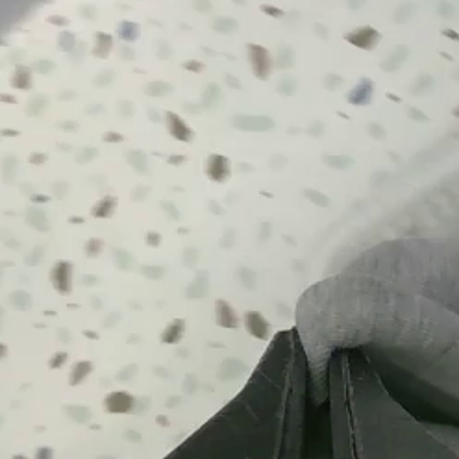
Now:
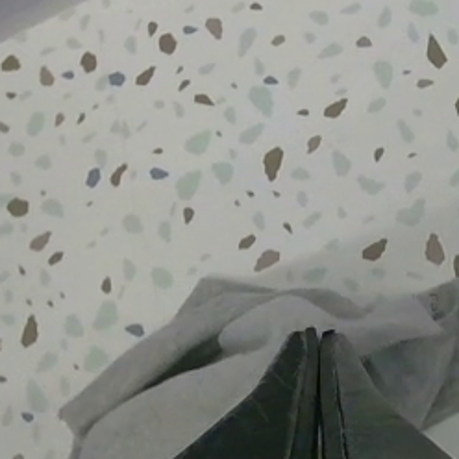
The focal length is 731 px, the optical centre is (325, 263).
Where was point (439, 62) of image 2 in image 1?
[184, 135]
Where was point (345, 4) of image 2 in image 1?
[87, 106]
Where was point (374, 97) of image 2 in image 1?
[135, 185]
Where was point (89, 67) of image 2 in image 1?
out of view
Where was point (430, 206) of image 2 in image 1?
[211, 274]
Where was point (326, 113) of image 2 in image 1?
[96, 214]
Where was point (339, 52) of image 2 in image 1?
[94, 153]
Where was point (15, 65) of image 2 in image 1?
out of view
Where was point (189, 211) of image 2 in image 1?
out of view
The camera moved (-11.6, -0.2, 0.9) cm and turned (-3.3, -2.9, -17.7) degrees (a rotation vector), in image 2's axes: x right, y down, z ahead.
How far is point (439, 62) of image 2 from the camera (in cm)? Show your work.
Same point in image 1: (184, 135)
Lens distortion: small
With the camera's turn undone = (184, 135) rotated by (3.3, 2.9, 17.7) degrees = (272, 61)
Parallax in x = 272 − 439 = -167 px
Pixels from centre = 272 − 325 = -53 px
Depth = (focal length × move right − pixels from centre × move ahead) / parallax = (731 × (-11.6) − (-53) × 0.9) / (-167) = (-8479.6 − (-47.7)) / (-167) = -8431.9 / (-167) = 50.5 cm
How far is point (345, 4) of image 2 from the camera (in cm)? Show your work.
Same point in image 1: (87, 106)
Lens distortion: small
With the camera's turn undone = (87, 106) rotated by (3.3, 2.9, 17.7) degrees = (188, 4)
Parallax in x = 188 − 345 = -157 px
Pixels from centre = 188 − 325 = -137 px
Depth = (focal length × move right − pixels from centre × move ahead) / parallax = (731 × (-11.6) − (-137) × 0.9) / (-157) = (-8479.6 − (-123.3)) / (-157) = -8356.3 / (-157) = 53.2 cm
